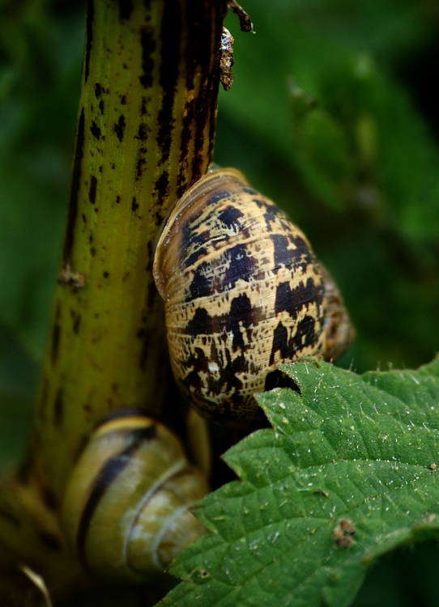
I want to know how far the striped snail shell near (240, 297) is from the camera. Reply in plain English.
Answer: The striped snail shell near (240, 297) has a depth from the camera of 0.111 metres.
If you stretched a string from point (131, 163) straight to the striped snail shell near (240, 297), how long would it be? Reply in plain English.
Answer: The Euclidean distance from point (131, 163) to the striped snail shell near (240, 297) measures 0.020 metres.
How far away from the viewer does point (196, 356) sit? Reply in plain English.
Answer: Looking through the camera, point (196, 356) is about 0.112 metres away.
Estimate how far from the lens point (131, 163) is. Reply in plain English.
Answer: The distance between the lens and point (131, 163) is 0.108 metres.
